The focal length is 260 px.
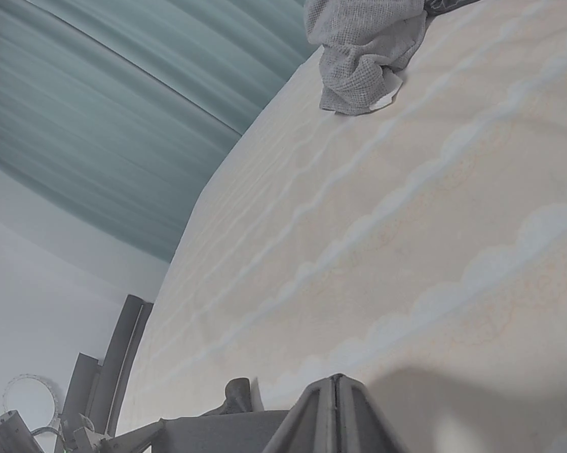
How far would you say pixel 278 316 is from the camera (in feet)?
0.668

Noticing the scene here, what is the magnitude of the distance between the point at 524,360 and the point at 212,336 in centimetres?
31.1

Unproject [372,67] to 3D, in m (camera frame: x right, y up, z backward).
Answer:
(0.075, 0.147, -0.211)

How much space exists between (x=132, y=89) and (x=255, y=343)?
179.0 cm

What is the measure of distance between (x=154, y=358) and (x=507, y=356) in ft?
2.250

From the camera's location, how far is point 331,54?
25.6cm

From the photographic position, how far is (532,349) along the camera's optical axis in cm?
5.8

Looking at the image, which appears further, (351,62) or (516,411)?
(351,62)

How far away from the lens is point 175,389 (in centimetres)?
34.0

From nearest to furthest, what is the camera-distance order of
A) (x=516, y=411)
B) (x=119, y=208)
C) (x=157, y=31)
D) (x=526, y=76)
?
(x=516, y=411)
(x=526, y=76)
(x=157, y=31)
(x=119, y=208)

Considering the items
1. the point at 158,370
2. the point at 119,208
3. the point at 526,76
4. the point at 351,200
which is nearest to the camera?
the point at 526,76

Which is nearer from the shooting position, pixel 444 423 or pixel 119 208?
pixel 444 423

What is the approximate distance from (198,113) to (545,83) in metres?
1.699

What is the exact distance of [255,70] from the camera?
1.337 metres

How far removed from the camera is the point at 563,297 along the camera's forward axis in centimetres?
5.7

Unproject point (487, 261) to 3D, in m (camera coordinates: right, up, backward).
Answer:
(0.085, -0.014, -0.089)

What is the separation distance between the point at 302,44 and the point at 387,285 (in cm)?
145.9

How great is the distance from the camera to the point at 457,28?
0.631 feet

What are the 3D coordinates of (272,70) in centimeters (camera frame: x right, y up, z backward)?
(-7.9, 84.4, -132.8)

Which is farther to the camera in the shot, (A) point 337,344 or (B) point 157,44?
(B) point 157,44

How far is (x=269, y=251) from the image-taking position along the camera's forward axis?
10.97 inches

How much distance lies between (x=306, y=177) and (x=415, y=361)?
22.9 centimetres

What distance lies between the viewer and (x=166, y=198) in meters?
2.033
